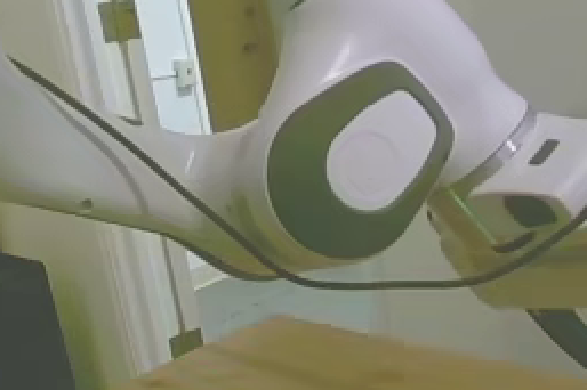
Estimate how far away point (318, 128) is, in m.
0.443
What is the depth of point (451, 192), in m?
0.518
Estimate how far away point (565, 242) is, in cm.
53.0
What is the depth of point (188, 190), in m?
0.535
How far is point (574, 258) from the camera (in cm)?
53.1
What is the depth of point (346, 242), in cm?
45.3
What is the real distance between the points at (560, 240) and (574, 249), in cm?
1.0
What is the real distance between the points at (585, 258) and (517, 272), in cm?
7.4
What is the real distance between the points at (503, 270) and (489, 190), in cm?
10.8
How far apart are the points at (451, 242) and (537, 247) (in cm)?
8.1
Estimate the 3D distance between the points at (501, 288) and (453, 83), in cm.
17.9
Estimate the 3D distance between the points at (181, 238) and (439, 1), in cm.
20.7
